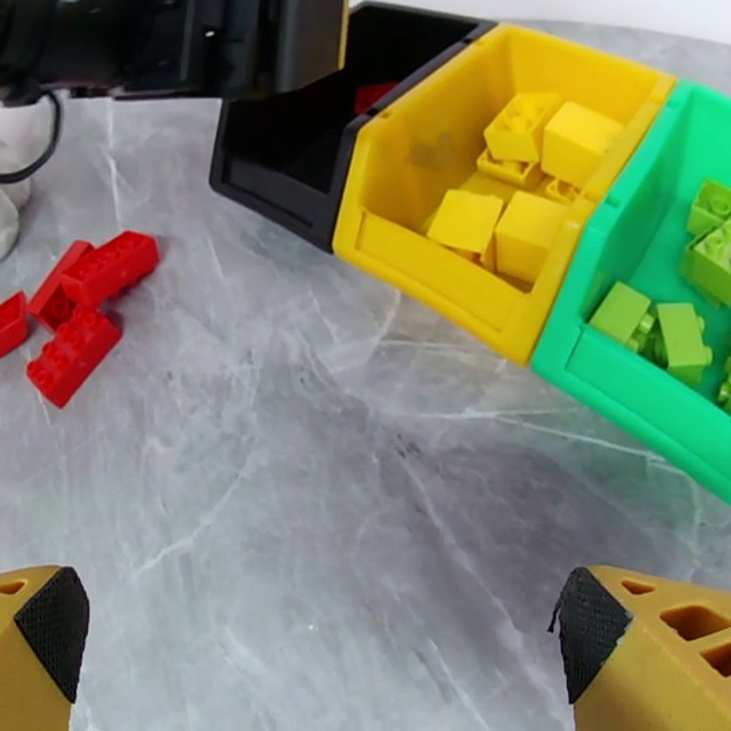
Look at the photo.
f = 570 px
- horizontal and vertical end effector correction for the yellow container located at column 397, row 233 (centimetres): right 3.6; up 0.3
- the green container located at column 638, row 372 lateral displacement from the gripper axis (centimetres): right 12.1
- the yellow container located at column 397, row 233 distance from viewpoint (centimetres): 26.6
